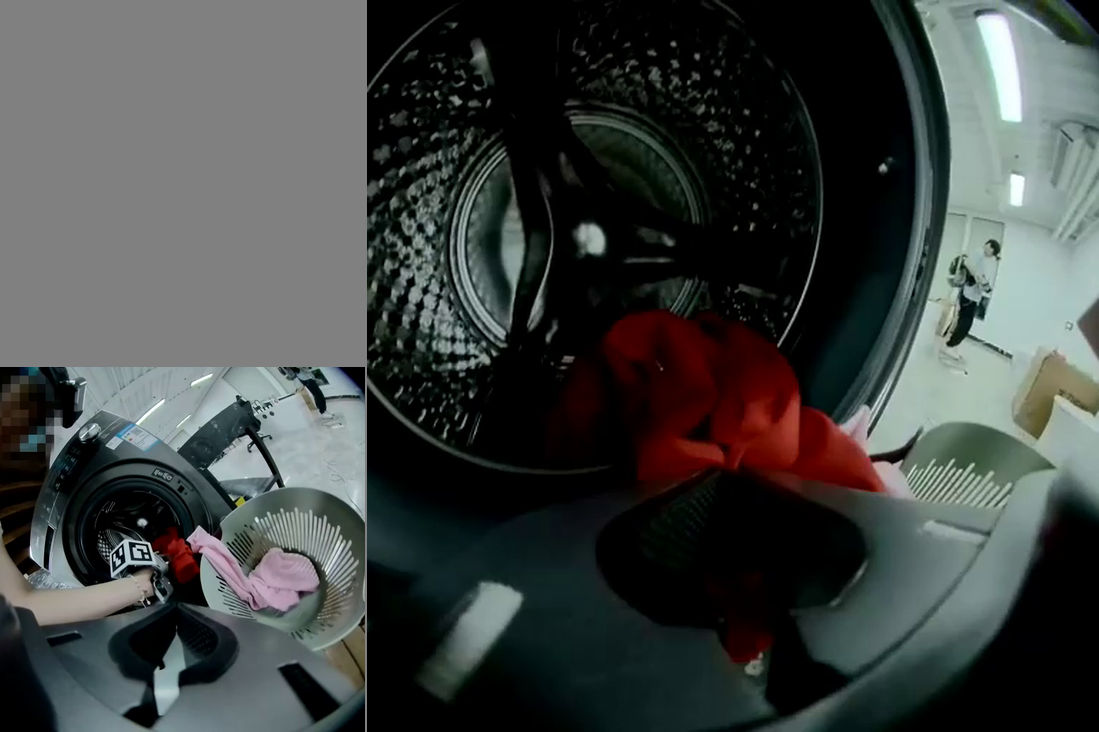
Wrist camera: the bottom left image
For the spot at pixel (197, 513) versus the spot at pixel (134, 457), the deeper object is the spot at pixel (197, 513).
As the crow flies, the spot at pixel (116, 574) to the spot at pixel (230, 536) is 13.0 inches.
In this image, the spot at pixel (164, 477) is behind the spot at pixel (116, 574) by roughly 2.9 inches.
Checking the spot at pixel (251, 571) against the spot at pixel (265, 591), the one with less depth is the spot at pixel (265, 591).
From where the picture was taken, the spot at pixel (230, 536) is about 13.0 inches away.
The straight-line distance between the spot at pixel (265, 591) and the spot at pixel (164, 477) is 18.9 inches.
